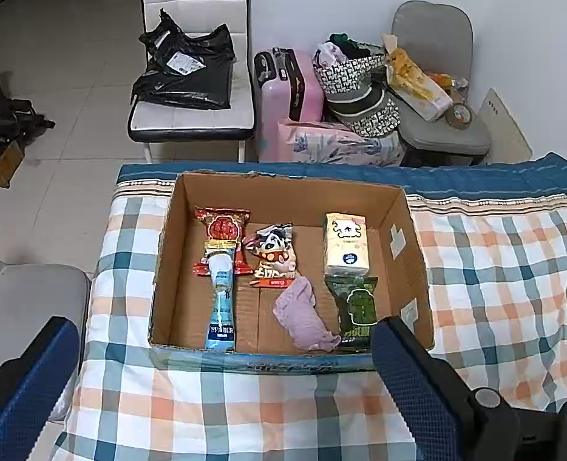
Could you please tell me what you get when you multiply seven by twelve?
Seven multiplied by twelve is eighty-four.
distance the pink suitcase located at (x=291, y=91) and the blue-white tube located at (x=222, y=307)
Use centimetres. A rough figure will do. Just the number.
99
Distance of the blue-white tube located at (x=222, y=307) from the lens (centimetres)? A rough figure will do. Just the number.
49
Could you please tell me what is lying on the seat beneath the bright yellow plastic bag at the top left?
The plastic bag on the chair at the top left is actually black, not yellow, and it rests directly on the white seat.
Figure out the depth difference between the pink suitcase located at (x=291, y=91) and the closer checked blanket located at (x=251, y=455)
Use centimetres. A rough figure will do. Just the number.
85
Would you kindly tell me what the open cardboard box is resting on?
The open cardboard box is resting on a checked cloth.
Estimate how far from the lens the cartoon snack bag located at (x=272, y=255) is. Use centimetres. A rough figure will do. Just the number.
55
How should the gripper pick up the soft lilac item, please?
Please pinch a fold of it gently from above and lift slowly, as it is soft and will change shape.
